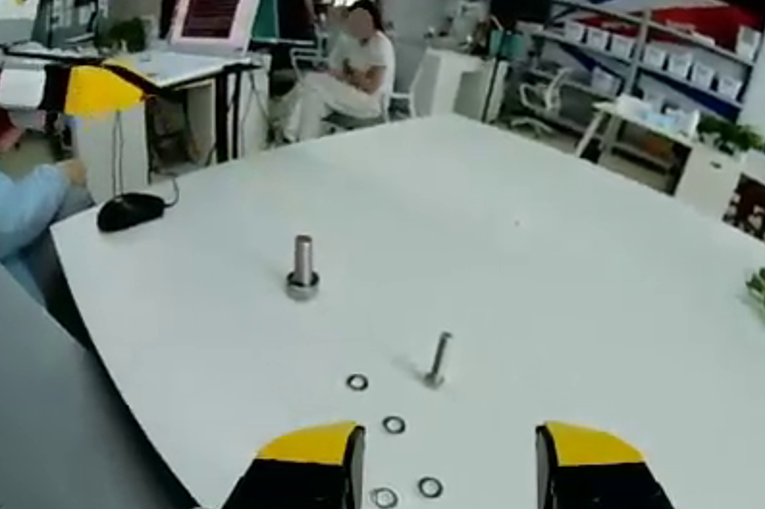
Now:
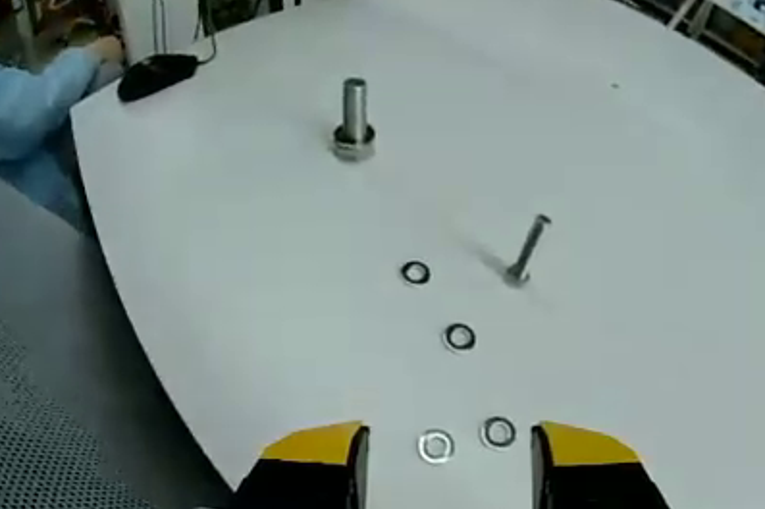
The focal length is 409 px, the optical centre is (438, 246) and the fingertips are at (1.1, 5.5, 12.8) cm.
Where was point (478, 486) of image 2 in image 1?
out of view
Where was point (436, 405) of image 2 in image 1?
[381, 472]
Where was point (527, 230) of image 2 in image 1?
[436, 345]
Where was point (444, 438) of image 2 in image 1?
[389, 493]
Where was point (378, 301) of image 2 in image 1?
[327, 404]
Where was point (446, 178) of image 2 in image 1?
[375, 311]
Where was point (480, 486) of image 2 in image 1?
out of view
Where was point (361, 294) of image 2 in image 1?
[316, 398]
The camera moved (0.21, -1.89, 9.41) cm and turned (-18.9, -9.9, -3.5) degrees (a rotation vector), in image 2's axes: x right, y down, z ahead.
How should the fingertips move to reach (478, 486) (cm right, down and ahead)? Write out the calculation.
Match in image 1: out of view, so can't triangulate
Depth ≈ 18.5 cm
Right of the camera ≈ 2.1 cm
Down from the camera ≈ 12.5 cm
Offset = (right, down, depth) − fingertips = (2.1, 12.5, 18.5) − (1.1, 5.5, 12.8) = (1.0, 7.0, 5.7) cm
Between the fingers? no
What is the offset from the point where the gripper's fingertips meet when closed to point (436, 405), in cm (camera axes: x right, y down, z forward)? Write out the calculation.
Match in image 1: (381, 472)
Lens distortion: too large to triangulate
Depth ≈ 21.1 cm
Right of the camera ≈ -0.1 cm
Down from the camera ≈ 8.7 cm
Offset = (right, down, depth) − fingertips = (-0.1, 8.7, 21.1) − (1.1, 5.5, 12.8) = (-1.2, 3.2, 8.3) cm
Between the fingers? no
